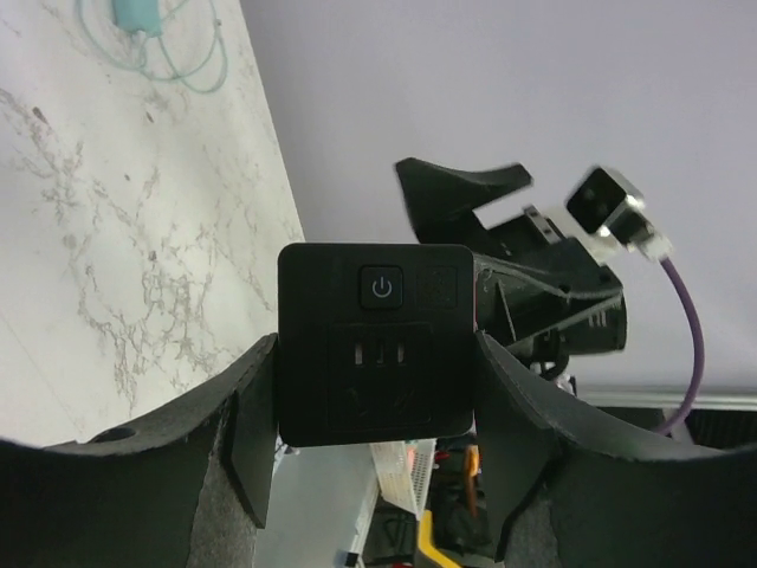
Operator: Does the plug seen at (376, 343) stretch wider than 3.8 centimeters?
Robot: yes
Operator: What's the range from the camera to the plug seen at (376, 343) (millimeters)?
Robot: Depth: 130 millimeters.
